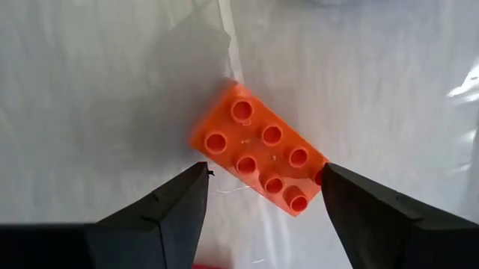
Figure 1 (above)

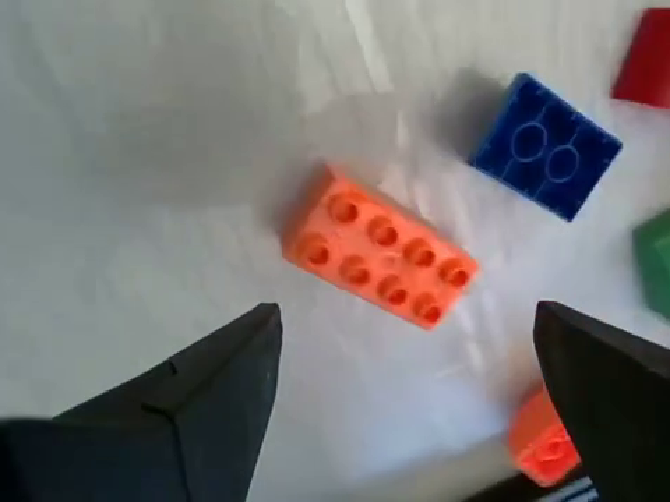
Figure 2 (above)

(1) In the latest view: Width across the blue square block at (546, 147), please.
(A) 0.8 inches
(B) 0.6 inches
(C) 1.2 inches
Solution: (C)
